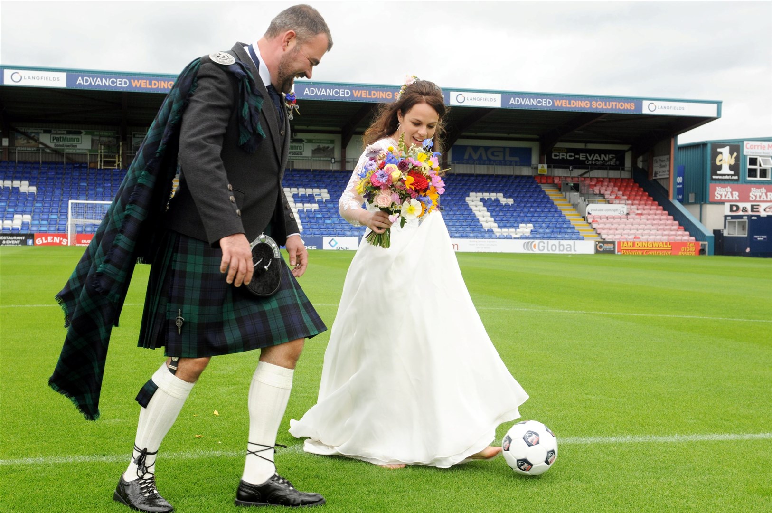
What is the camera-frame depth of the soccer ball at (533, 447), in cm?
304.1
